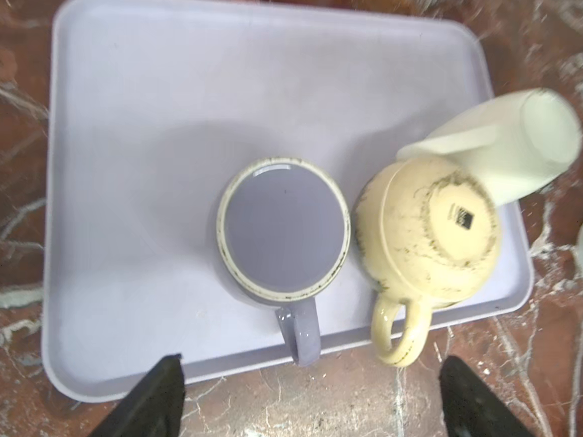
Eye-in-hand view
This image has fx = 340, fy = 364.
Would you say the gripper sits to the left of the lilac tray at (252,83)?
no
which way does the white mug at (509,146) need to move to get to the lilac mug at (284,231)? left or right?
left
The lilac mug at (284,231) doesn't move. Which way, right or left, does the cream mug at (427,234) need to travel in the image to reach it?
left
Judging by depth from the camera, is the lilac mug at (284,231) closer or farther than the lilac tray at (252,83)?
closer
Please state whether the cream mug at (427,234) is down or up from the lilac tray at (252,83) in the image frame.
down
